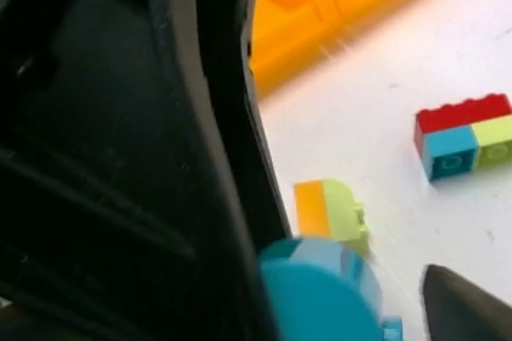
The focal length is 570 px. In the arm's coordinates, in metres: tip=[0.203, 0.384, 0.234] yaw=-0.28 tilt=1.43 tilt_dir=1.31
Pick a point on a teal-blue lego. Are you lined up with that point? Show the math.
Teal-blue lego: pixel (450, 150)
Going straight down, the gripper lands at: (263, 279)
Offset right in the image: about 0.085 m
Offset up in the image: about 0.167 m
Image right, in the arm's axes = (cos(yaw), sin(yaw)) = (cos(-0.28), sin(-0.28)) = (0.961, -0.276)
Image up, in the arm's axes = (-sin(yaw), cos(yaw)) = (0.276, 0.961)
Move = offset right * image right + offset up * image up = 0.085 * (0.961, -0.276) + 0.167 * (0.276, 0.961) = (0.128, 0.137) m
Target = tip + move = (0.203, 0.384) + (0.128, 0.137) = (0.331, 0.521) m
Length of the move = sqrt(0.128^2 + 0.137^2) = 0.187 m
Lined up (within 0.02 m)? 0.187 >= 0.02, so no
